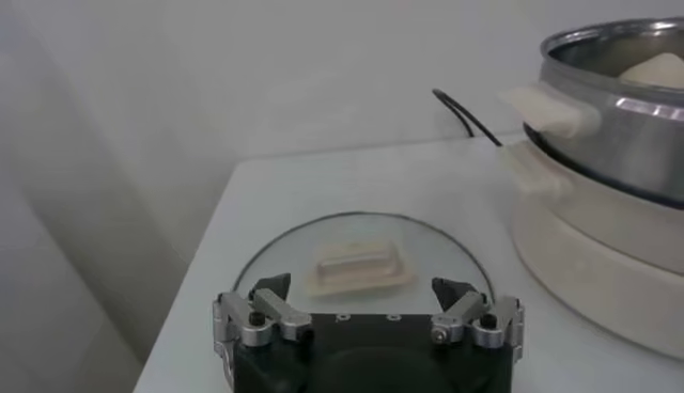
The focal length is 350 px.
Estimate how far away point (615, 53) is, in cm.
37.6
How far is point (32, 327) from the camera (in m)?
0.52
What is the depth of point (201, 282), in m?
0.41
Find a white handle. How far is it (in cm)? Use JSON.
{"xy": [557, 114], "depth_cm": 26.6}
